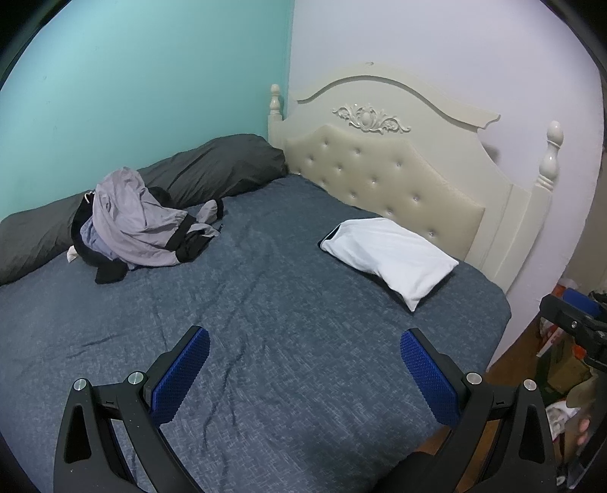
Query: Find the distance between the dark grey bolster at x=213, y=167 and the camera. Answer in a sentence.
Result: The depth is 0.982 metres.
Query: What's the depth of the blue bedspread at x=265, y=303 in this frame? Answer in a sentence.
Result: That's 0.570 metres.
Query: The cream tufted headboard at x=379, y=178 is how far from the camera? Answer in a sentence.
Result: The cream tufted headboard at x=379, y=178 sits about 0.904 metres away.
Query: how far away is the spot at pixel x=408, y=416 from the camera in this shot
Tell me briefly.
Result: Estimated at 0.327 metres.
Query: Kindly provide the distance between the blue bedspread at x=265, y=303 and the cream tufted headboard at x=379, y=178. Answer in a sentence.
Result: My estimate is 0.694 metres.
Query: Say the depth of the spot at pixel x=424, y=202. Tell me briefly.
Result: About 0.788 metres from the camera.
